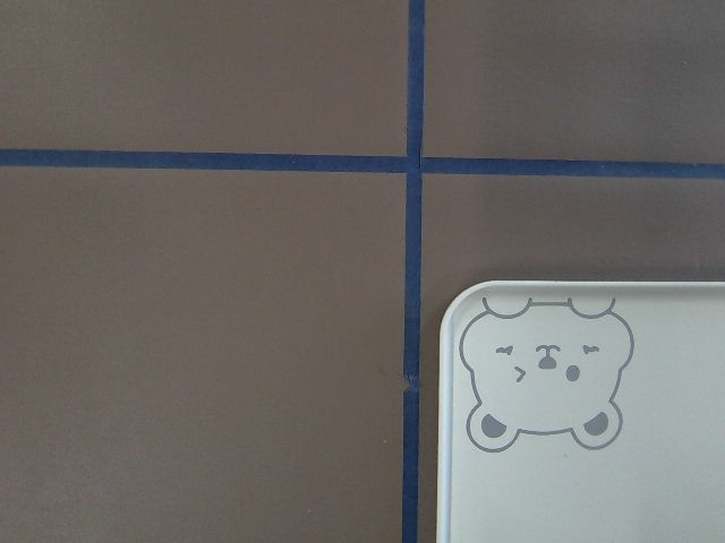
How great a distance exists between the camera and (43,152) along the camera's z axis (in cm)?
30.7

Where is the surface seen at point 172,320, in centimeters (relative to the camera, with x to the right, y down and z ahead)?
(-11.5, 2.8, 31.8)

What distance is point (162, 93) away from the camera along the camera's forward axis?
31.0cm

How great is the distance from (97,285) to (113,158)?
0.076 meters

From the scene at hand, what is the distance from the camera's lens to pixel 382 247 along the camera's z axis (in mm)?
325

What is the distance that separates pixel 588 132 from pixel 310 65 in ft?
0.582

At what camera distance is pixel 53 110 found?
12.05 inches

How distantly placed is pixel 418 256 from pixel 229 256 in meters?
0.115

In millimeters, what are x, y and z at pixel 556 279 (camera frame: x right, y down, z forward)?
(123, 3, 334)

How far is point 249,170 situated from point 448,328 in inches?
6.06

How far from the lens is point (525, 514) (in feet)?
1.108

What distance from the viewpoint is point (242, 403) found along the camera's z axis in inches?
12.74

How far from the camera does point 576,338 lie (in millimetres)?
336

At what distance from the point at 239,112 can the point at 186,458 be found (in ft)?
0.698

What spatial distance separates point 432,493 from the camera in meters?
0.335

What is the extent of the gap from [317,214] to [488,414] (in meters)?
0.166

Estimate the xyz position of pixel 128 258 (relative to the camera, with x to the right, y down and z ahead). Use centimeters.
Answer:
(-14.0, -1.0, 31.4)

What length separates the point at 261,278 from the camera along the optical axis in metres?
0.320
